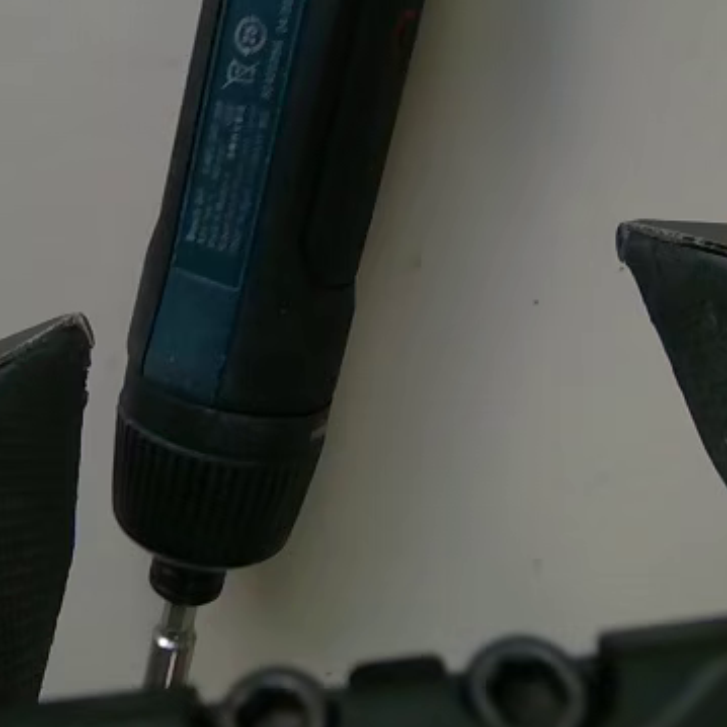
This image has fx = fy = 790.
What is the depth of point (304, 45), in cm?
11.3
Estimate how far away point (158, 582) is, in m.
0.137
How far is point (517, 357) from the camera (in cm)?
14.8
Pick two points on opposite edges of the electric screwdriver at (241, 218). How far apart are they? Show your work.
Physical size ≈ 3.2 cm
Endpoints: (163, 203), (364, 242)
Apparent size = √((364 − 163)² + (242 − 203)²) = 205 px
